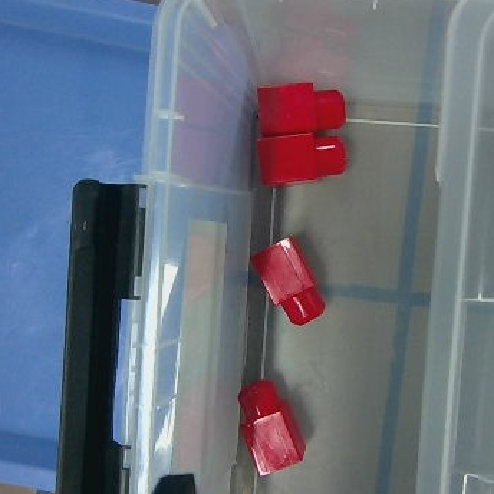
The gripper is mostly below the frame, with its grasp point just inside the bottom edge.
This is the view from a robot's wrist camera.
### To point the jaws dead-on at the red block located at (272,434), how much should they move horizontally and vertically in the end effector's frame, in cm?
left 6.2 centimeters and down 9.6 centimeters

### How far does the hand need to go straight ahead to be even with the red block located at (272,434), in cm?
26.7 centimeters

